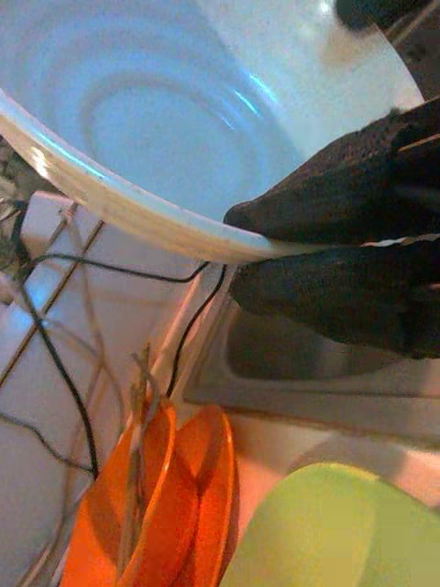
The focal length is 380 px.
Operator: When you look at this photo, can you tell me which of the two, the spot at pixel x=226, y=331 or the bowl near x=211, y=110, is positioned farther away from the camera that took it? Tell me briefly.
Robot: Probably the spot at pixel x=226, y=331.
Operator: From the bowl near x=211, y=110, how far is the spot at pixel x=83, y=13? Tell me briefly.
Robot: approx 5.6 cm
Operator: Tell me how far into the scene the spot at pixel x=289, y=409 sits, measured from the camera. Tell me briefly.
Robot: Depth: 27.0 cm.
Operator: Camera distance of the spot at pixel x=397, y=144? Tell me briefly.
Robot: The spot at pixel x=397, y=144 sits about 5.5 cm away.
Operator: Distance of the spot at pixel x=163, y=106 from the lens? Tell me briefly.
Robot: 14.2 cm.
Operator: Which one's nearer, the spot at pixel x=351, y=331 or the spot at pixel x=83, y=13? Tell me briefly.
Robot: Closer: the spot at pixel x=351, y=331
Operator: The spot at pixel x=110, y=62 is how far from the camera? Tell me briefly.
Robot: Approximately 13.3 cm.
